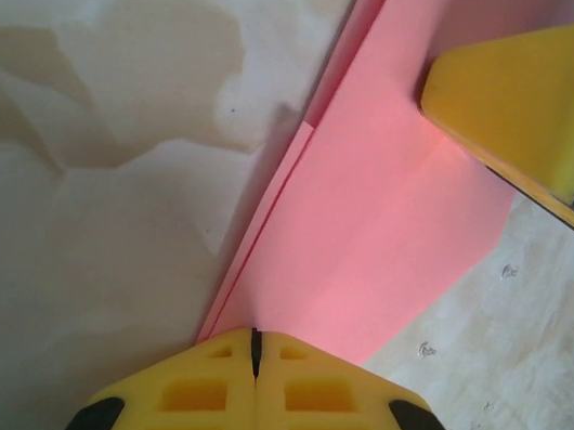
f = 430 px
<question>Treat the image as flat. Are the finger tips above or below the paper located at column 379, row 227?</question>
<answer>The finger tips appear below the paper located at column 379, row 227 in the image.</answer>
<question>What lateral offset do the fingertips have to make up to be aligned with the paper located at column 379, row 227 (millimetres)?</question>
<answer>It's 32 mm right.</answer>
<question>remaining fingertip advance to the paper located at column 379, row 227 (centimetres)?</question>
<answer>It's 2.8 cm.</answer>
